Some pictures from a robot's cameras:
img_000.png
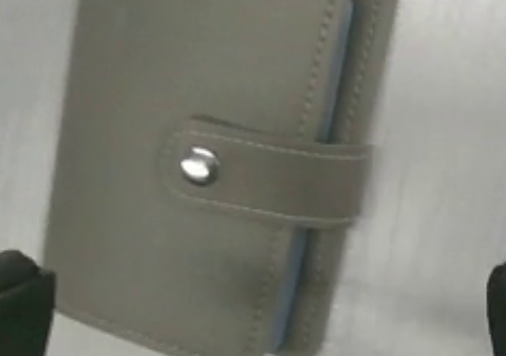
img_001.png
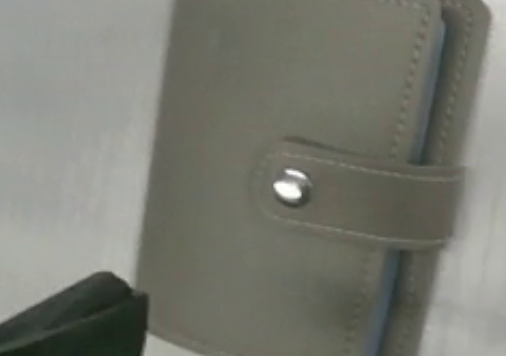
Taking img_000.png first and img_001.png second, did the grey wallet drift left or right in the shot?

right

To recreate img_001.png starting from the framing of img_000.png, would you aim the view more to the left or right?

left

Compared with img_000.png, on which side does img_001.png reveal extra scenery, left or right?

left

